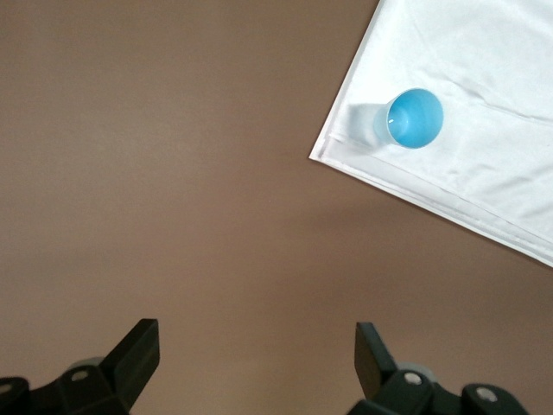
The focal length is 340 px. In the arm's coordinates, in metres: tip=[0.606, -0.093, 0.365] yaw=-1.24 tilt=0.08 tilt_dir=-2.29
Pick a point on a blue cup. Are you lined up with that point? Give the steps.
Blue cup: at (409, 123)
Spot straight below the gripper: (263, 213)
Gap right in the picture: about 0.224 m
Gap up in the picture: about 0.135 m
Picture right, in the arm's axes = (cos(yaw), sin(yaw)) = (cos(-1.24), sin(-1.24)) = (0.325, -0.946)
Picture up, in the arm's axes = (-sin(yaw), cos(yaw)) = (0.946, 0.325)
Move = gap right * picture right + gap up * picture up = 0.224 * (0.325, -0.946) + 0.135 * (0.946, 0.325) = (0.201, -0.168) m
New position = tip + move = (0.606, -0.093) + (0.201, -0.168) = (0.807, -0.261) m
Distance to move = sqrt(0.201^2 + (-0.168)^2) = 0.262 m
Lined up (within 0.02 m)? 0.262 >= 0.02, so no
